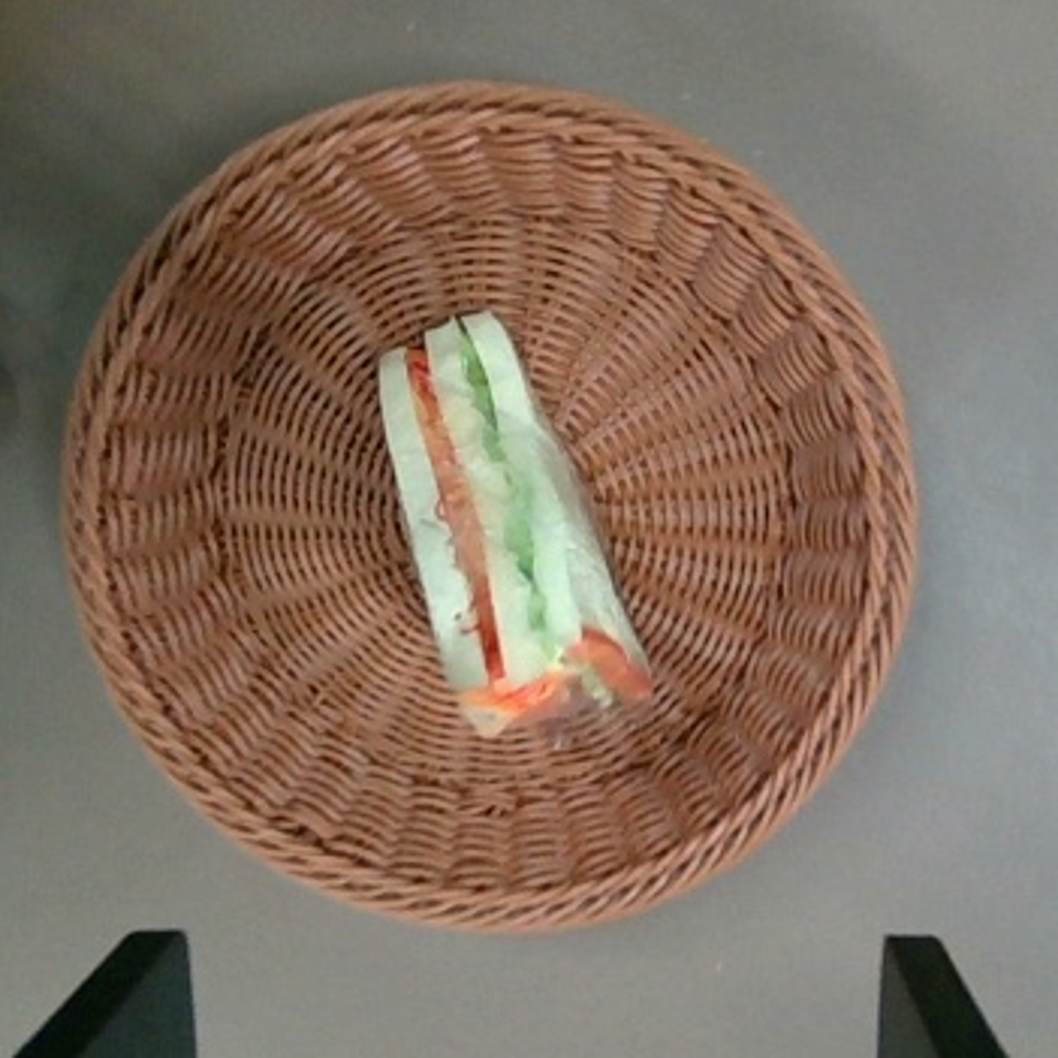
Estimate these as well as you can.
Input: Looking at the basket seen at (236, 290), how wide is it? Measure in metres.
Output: Maybe 0.290 metres.
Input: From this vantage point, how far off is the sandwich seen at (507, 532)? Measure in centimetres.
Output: Depth: 35.3 centimetres.
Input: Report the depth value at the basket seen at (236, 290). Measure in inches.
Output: Its depth is about 16.3 inches.
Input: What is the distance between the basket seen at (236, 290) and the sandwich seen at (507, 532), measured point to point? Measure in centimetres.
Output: About 14.8 centimetres, straight-line.
